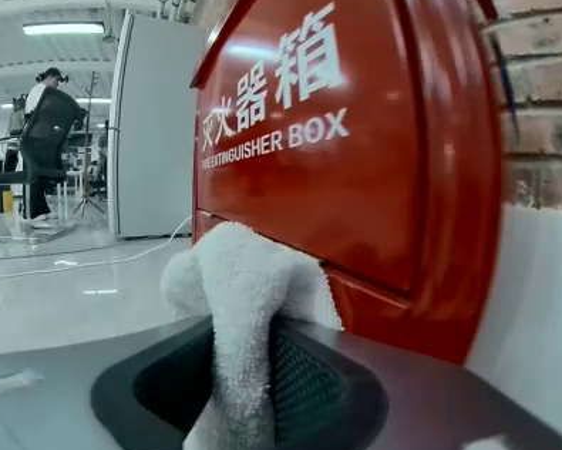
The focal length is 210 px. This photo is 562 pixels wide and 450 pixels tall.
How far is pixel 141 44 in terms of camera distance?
909 millimetres

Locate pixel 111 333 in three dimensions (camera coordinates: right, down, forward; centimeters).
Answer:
(-38.5, 26.6, 38.4)

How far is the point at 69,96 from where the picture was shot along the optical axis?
866mm

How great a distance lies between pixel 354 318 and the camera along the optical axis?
0.099 m

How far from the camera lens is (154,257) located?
3.001 ft

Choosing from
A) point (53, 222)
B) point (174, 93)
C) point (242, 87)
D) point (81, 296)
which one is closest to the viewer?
point (242, 87)

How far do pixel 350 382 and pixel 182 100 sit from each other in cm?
153.1

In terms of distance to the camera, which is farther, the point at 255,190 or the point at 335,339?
the point at 255,190

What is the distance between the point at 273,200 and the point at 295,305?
63mm

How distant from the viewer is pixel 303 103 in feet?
0.310

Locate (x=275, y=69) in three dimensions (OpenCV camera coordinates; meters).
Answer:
(-0.001, -0.091, 0.108)

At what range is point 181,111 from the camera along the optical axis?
1.169 meters

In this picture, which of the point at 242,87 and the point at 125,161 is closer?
the point at 242,87

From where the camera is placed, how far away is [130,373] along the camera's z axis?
0.044 m

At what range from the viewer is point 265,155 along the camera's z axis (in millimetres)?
130

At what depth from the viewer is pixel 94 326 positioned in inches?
15.29

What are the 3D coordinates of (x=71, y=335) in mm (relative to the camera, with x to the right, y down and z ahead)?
(-473, 271, 333)

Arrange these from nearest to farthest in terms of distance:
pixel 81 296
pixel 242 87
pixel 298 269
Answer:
pixel 298 269 < pixel 242 87 < pixel 81 296

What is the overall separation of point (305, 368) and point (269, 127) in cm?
12.0

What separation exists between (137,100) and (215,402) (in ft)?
4.824

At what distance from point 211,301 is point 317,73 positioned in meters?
0.115

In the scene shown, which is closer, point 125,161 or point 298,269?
point 298,269

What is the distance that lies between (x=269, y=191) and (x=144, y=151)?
51.41 inches
